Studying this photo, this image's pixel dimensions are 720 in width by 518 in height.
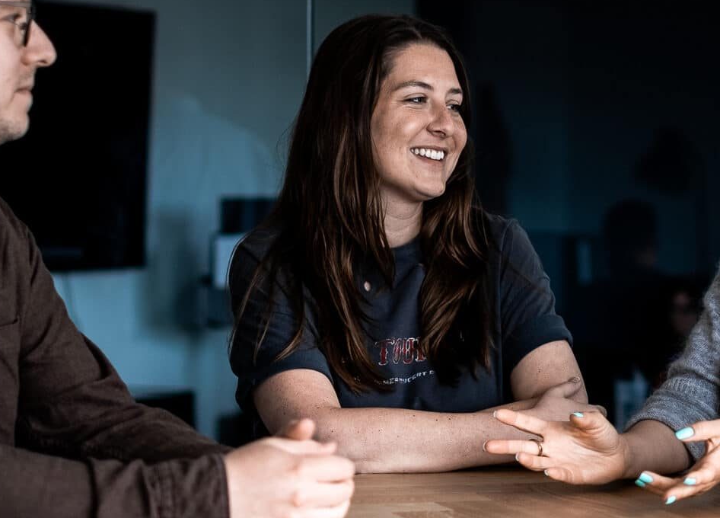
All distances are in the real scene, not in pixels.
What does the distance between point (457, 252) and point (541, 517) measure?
86 centimetres

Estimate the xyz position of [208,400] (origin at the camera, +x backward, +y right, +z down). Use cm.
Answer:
(-457, -47, 44)

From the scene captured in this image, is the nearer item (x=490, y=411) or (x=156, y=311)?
(x=490, y=411)

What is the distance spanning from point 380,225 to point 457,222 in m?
0.16

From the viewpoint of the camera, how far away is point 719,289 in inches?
98.4

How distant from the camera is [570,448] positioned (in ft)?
6.92

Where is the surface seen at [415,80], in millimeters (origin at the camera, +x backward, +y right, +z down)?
(-2767, 106, -338)

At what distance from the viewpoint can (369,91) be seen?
9.07 ft

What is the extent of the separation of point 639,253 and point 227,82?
4.59 ft

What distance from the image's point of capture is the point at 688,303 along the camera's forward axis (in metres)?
4.51

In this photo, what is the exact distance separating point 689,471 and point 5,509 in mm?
919

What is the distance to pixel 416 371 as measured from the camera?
262cm

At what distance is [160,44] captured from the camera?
458cm

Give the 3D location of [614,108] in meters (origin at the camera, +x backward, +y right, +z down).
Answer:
(-4.65, 0.81, -0.48)

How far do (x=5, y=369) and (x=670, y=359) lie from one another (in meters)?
2.94

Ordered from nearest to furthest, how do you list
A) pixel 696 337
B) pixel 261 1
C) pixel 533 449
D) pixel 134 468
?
pixel 134 468 → pixel 533 449 → pixel 696 337 → pixel 261 1

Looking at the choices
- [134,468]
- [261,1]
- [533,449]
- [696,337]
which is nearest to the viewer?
[134,468]

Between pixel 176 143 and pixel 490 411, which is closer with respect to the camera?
pixel 490 411

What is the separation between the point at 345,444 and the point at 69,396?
47 cm

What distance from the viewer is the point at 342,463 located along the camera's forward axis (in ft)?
5.81

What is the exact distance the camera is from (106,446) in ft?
6.77

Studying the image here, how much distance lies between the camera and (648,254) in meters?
4.62
